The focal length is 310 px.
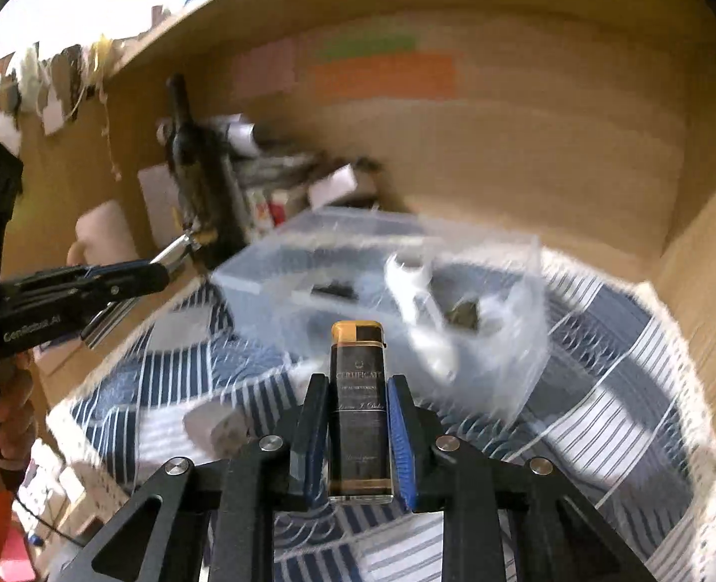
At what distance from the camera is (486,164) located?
0.344 m

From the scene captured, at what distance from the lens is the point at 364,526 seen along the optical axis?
137 millimetres

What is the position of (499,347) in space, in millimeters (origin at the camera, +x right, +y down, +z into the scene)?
(76, 29, 151)

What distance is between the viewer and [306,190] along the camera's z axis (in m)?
0.401

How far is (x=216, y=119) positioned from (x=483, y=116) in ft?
1.107

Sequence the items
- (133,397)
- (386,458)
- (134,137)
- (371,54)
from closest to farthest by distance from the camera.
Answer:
(386,458) < (133,397) < (371,54) < (134,137)

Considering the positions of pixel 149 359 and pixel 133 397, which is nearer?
pixel 133 397

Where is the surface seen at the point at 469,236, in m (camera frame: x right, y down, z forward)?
(0.115, -0.058, 0.303)

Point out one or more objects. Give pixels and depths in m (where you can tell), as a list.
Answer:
- clear box (244, 274)
- blue patterned cloth (614, 404): 0.168 m
- grey plug adapter (219, 429): 0.170 m

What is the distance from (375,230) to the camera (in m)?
0.352

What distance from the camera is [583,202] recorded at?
301mm

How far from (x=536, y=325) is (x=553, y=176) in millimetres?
258

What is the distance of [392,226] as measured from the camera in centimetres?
33.3

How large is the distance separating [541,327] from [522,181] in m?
0.257

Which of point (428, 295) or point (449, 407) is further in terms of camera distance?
point (428, 295)

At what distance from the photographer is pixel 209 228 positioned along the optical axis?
371mm

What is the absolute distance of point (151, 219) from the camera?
0.425 metres

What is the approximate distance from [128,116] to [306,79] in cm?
29.0
